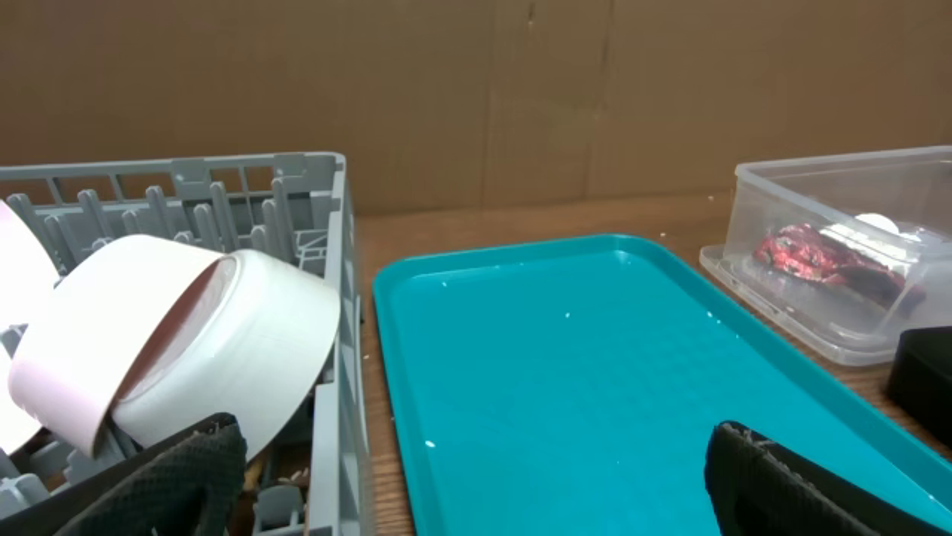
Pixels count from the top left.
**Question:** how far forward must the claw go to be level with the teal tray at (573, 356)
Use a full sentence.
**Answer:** Depth-wise, along the approach, the teal tray at (573, 356) lies in front of the fingers by 238 mm.

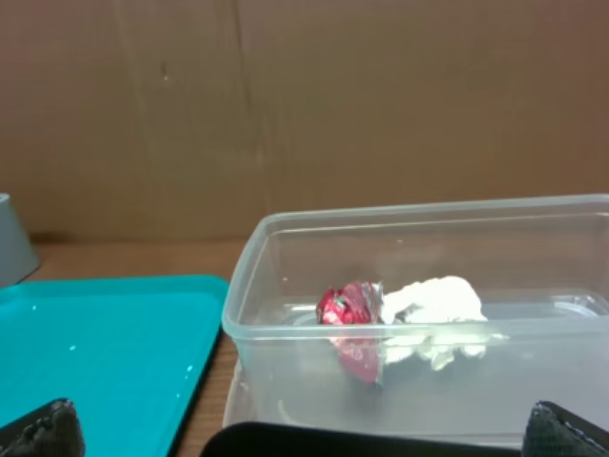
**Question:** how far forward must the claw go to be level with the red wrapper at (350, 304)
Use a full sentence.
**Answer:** Depth-wise, along the approach, the red wrapper at (350, 304) lies in front of the fingers by 271 mm.

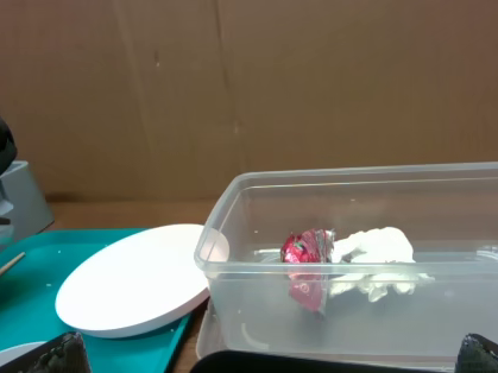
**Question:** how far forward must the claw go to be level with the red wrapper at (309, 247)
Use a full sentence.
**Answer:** Depth-wise, along the approach, the red wrapper at (309, 247) lies in front of the fingers by 282 mm.

